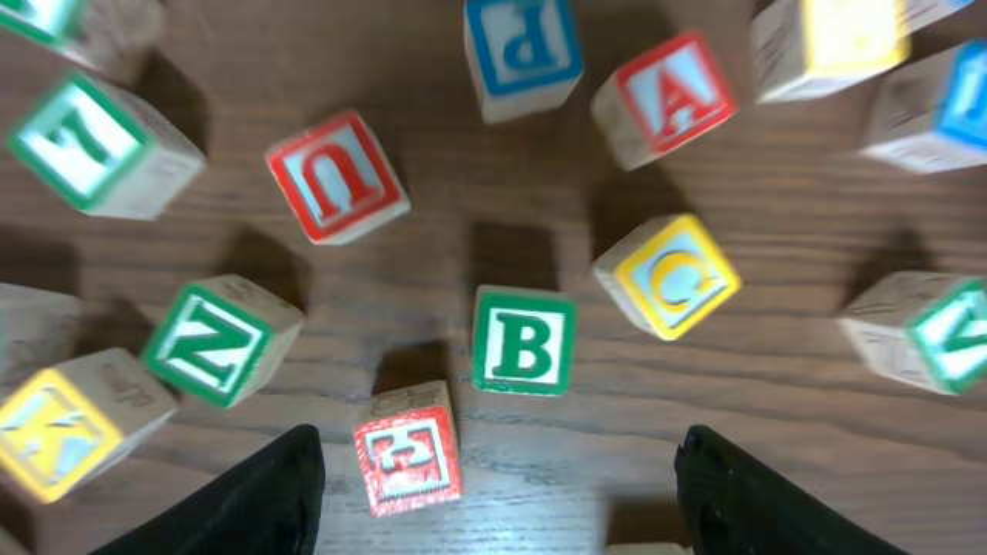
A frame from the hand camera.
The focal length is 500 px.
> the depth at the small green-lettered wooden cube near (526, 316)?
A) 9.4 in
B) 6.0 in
B
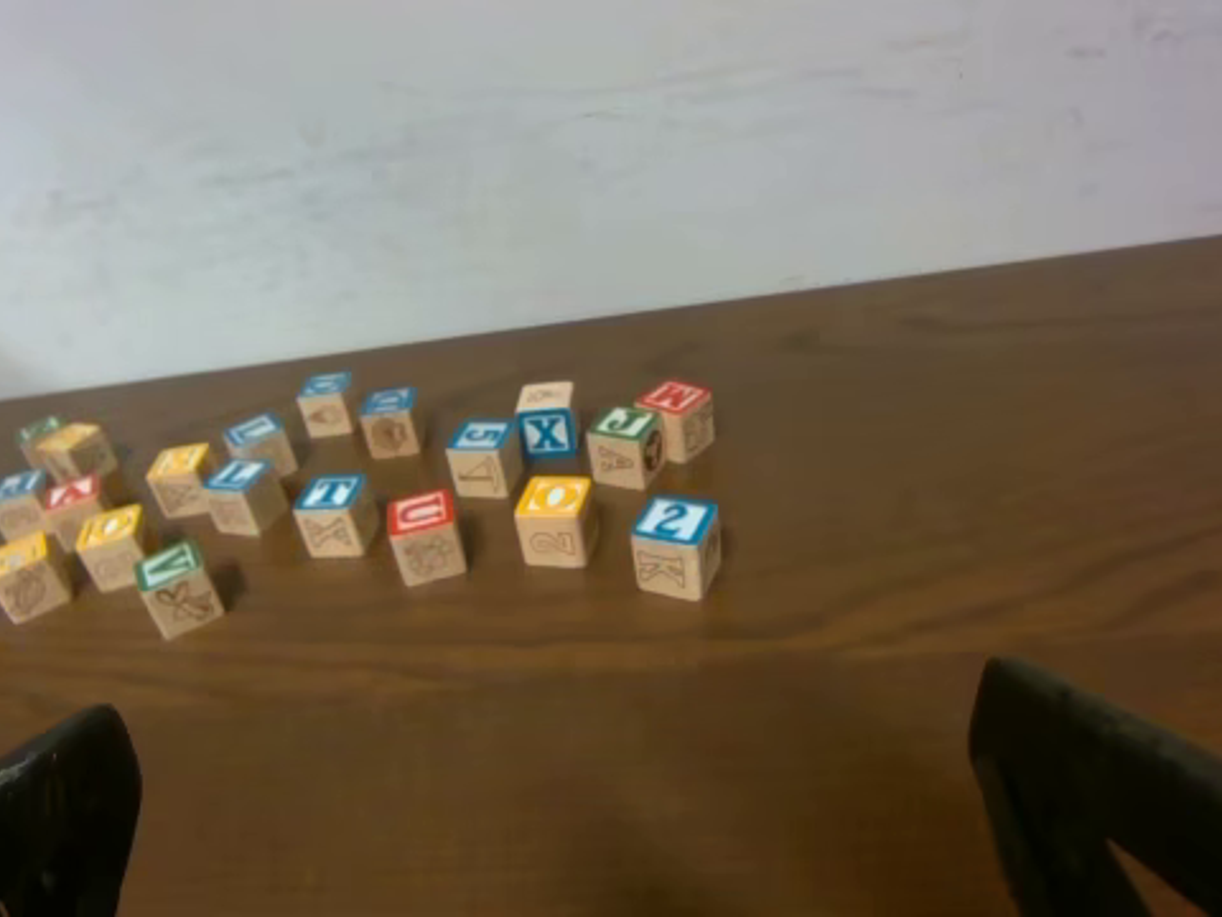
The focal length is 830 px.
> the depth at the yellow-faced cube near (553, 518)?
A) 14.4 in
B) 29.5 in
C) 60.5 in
A
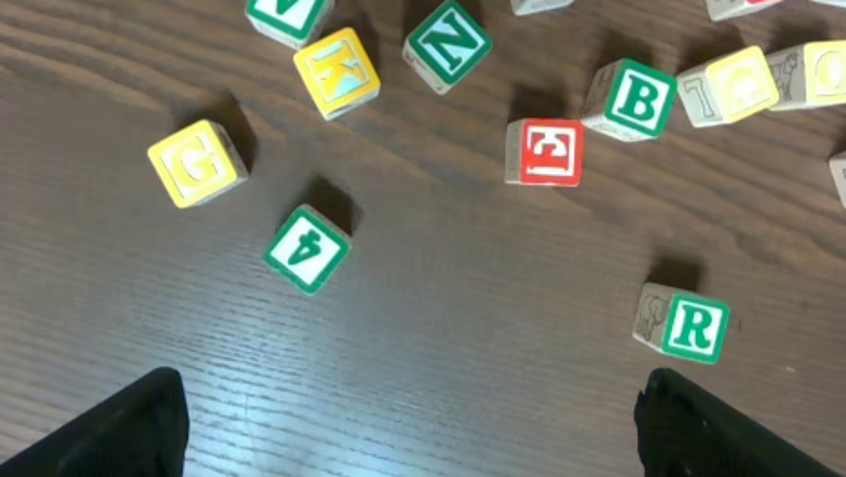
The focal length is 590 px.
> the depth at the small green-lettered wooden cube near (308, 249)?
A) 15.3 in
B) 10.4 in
B
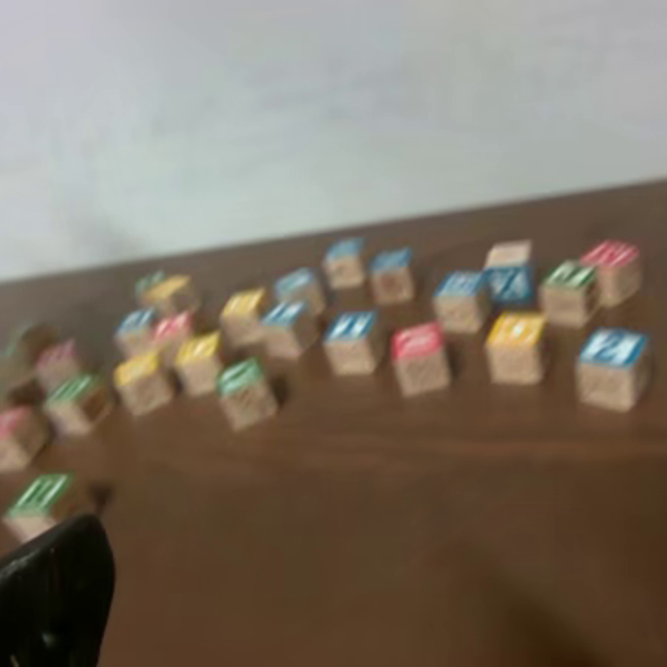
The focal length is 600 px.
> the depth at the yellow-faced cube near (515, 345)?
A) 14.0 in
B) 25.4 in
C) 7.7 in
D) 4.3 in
A
